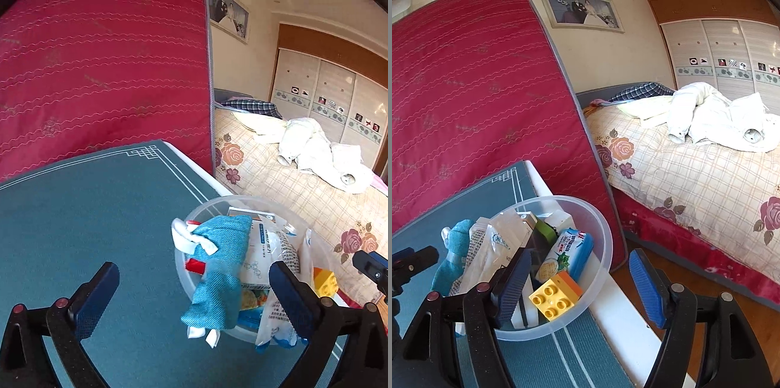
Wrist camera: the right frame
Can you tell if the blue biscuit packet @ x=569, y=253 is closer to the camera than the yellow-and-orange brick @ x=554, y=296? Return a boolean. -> false
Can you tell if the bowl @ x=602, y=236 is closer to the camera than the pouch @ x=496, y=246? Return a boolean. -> false
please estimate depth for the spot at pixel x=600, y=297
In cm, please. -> Estimated at 17.5 centimeters.
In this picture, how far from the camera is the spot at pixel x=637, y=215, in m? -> The depth is 0.889 meters.
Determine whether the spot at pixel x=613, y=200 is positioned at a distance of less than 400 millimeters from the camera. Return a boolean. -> false
